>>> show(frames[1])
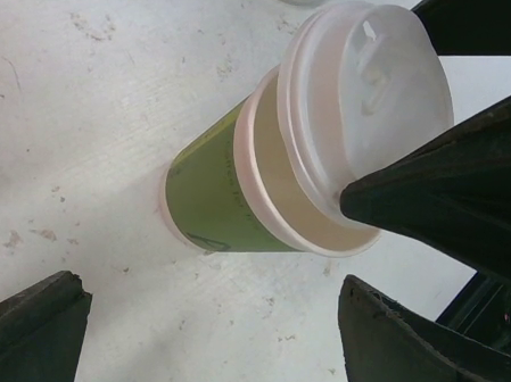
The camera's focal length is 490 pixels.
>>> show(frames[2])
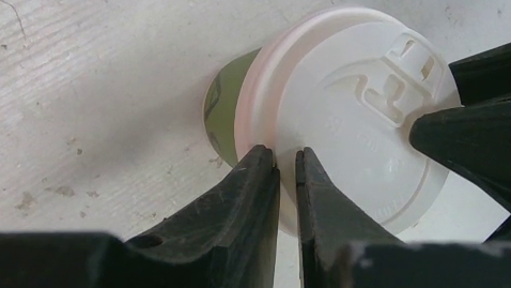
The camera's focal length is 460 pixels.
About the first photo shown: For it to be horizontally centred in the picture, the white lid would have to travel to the left.
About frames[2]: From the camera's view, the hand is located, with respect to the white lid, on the left.
